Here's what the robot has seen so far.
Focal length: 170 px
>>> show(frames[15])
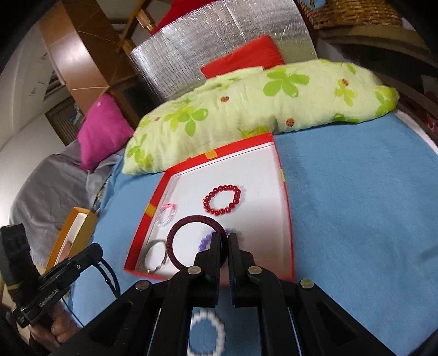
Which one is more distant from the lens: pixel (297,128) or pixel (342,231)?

pixel (297,128)

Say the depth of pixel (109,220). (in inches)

about 18.1 in

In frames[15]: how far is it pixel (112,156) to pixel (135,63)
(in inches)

about 24.4 in

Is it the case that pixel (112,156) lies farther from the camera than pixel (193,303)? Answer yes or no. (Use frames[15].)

yes

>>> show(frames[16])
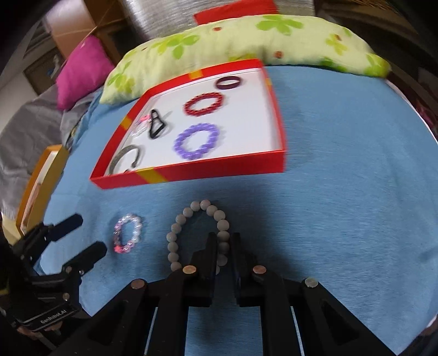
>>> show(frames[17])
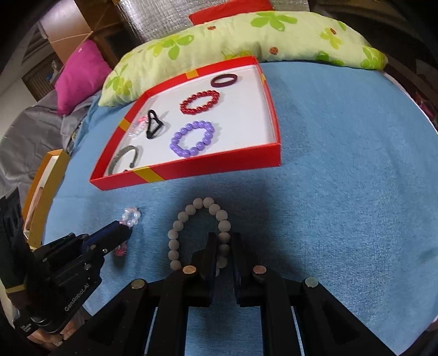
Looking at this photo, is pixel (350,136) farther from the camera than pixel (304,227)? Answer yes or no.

yes

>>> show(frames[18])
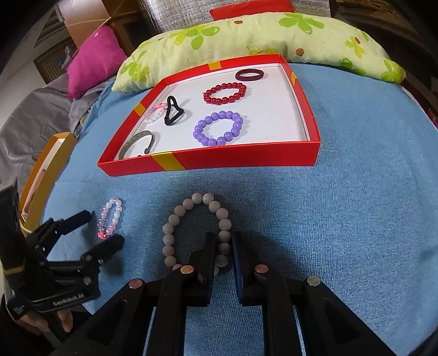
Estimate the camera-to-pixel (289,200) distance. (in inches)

about 4.9 in

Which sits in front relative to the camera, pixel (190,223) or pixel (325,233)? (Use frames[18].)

pixel (325,233)

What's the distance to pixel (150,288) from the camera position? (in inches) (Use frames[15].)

about 2.5 in

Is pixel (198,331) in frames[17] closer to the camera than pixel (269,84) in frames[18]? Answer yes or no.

yes

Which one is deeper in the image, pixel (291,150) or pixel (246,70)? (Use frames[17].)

pixel (246,70)

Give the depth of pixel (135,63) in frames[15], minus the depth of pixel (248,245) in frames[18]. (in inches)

23.3 in

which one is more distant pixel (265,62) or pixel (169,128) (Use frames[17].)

pixel (265,62)

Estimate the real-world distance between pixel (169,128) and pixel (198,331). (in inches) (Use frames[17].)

about 9.8 in

